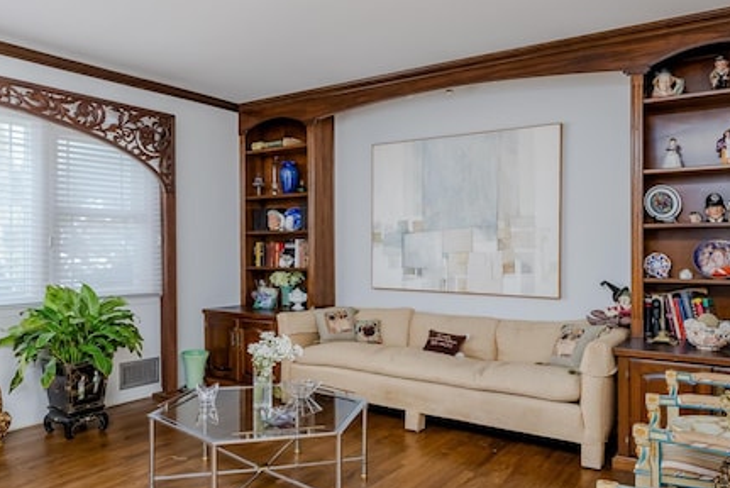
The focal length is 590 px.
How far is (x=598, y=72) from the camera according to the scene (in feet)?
12.9

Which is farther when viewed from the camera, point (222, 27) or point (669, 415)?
point (222, 27)

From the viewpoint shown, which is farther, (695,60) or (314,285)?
(314,285)

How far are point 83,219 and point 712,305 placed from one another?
14.2ft

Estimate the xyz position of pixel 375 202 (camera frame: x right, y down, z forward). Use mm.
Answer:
(83, -364, 5291)

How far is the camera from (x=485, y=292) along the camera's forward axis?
4720 mm

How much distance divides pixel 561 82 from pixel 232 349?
341cm

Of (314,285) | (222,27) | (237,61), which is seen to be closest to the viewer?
(222,27)

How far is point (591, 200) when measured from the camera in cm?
433

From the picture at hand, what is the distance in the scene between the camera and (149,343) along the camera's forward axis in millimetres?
4871

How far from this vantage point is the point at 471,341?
4584 millimetres

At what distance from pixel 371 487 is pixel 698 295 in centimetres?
234

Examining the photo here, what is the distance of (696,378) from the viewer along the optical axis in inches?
106

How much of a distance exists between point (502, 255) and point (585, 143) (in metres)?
1.00

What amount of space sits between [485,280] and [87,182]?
3166 mm

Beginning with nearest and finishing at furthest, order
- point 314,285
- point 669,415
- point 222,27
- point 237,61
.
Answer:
point 669,415
point 222,27
point 237,61
point 314,285

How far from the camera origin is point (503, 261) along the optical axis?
464 centimetres

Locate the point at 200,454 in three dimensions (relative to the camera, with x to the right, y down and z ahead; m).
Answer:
(-1.00, 1.28, 3.51)

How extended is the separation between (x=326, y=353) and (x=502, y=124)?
88.1 inches

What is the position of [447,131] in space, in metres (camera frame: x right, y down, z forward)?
(0.67, -0.92, 4.95)

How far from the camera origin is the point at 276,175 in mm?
5638

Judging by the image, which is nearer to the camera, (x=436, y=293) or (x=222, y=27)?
(x=222, y=27)

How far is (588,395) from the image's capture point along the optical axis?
11.5 ft
